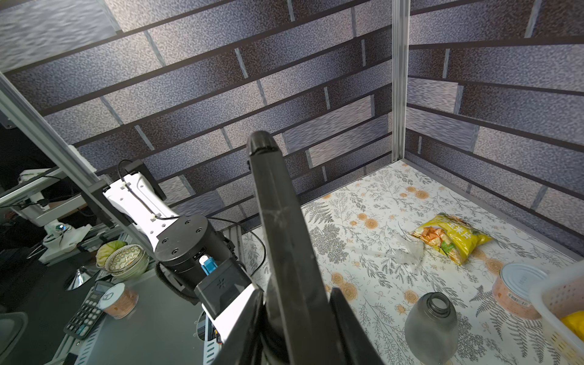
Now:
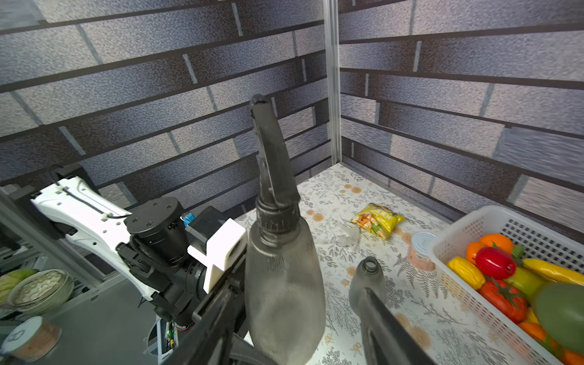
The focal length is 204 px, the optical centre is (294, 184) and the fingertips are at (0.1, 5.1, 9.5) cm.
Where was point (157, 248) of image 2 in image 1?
[183, 276]
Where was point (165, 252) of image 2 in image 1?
[192, 278]
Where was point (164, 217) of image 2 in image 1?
[191, 245]
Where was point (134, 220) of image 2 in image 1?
[164, 240]
